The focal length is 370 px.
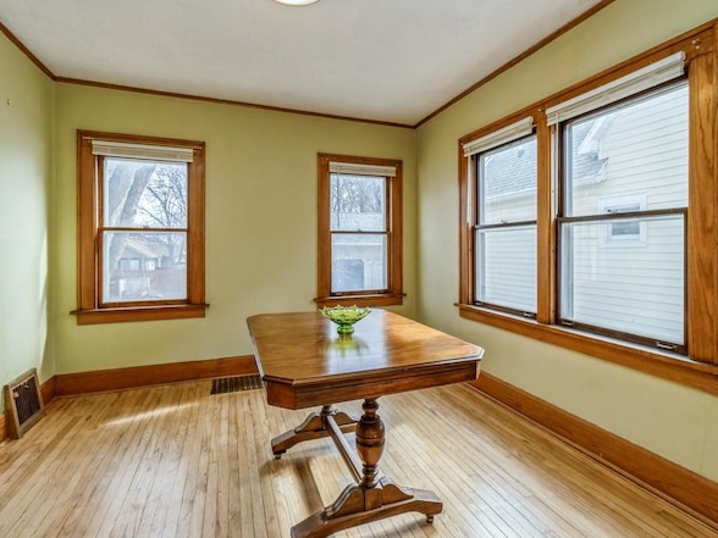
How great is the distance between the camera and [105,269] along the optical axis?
10.9 ft

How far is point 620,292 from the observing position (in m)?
2.16

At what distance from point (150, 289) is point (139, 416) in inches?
44.4

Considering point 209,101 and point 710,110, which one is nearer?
point 710,110

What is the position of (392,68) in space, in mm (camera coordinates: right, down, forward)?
(266, -1573, 2902)

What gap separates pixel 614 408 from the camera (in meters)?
2.10

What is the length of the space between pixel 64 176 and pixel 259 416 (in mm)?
2585

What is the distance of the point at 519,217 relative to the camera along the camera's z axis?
9.55ft

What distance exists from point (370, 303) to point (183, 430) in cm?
213

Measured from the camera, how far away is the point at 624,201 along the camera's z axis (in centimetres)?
210

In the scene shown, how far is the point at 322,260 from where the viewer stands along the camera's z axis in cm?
391

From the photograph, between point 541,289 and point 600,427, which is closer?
point 600,427

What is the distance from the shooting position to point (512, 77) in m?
2.81

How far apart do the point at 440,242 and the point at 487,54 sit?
1728 millimetres

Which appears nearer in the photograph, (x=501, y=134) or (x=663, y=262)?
(x=663, y=262)

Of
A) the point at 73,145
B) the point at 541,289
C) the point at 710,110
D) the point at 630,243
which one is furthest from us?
the point at 73,145

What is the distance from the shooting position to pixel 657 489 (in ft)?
6.11

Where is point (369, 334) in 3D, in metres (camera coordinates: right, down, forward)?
(0.06, 0.36, 2.02)

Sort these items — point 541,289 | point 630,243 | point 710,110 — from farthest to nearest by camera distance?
point 541,289 → point 630,243 → point 710,110

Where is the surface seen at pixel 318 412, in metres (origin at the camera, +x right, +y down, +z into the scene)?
(-0.27, 0.96, 2.49)

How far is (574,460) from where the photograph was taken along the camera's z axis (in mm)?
2162

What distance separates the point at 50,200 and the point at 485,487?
3.77 m

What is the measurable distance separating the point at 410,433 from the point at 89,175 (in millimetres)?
3344
